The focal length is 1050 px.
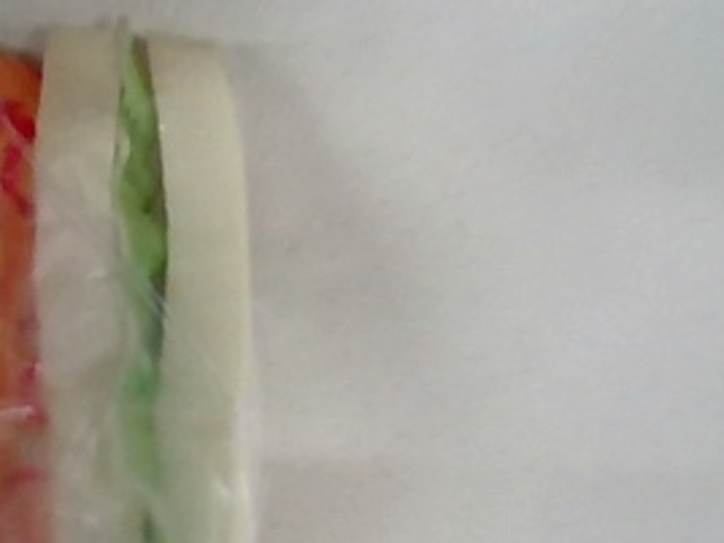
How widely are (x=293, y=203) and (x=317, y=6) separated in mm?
33

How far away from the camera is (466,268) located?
192 mm

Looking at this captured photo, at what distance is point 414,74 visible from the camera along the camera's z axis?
7.08 inches

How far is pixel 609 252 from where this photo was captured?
196 millimetres

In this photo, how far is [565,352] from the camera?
0.660ft

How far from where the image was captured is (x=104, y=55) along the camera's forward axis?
0.479 ft

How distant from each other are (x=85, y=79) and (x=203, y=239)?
2.9 cm

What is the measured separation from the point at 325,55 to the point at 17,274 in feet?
0.24

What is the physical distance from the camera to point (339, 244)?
0.19 meters

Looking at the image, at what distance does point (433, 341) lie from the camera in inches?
7.71

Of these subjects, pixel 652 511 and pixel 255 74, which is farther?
pixel 652 511

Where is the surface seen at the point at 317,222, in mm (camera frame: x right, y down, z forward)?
(-8, -8, 185)

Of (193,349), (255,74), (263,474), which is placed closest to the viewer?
(193,349)

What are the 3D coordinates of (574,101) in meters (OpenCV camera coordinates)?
(0.034, -0.028, 0.186)

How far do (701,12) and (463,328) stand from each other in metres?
0.06

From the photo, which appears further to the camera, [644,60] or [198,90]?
[644,60]

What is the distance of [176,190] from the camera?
135 millimetres

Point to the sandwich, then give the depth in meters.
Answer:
(79, 422), 0.118 meters

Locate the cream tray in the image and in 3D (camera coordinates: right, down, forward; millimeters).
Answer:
[606, 233], at (42, -6, 195)
